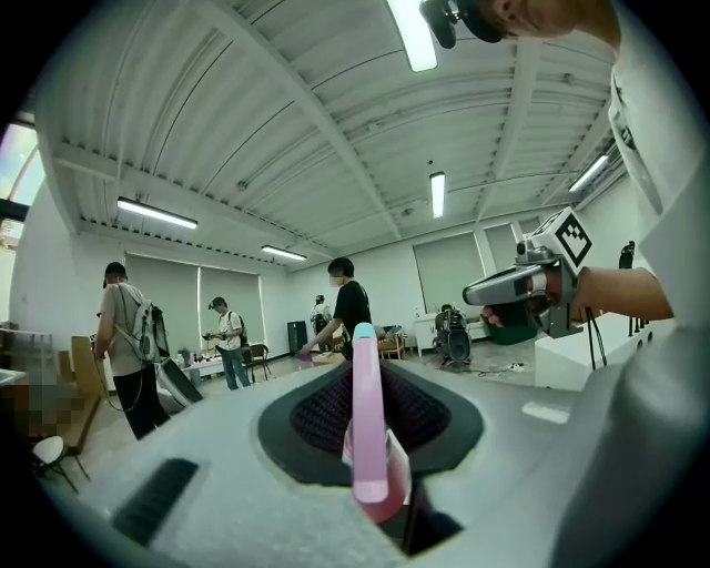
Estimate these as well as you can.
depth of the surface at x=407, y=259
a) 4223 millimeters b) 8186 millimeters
a) 4223 millimeters
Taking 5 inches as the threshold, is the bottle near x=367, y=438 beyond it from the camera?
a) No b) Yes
a) No
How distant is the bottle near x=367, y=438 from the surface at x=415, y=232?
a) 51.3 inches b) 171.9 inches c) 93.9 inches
b) 171.9 inches
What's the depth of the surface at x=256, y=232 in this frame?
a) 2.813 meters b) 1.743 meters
a) 2.813 meters
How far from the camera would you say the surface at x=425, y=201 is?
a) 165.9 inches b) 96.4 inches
b) 96.4 inches
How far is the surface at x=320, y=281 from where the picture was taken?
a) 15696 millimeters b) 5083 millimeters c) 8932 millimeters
b) 5083 millimeters
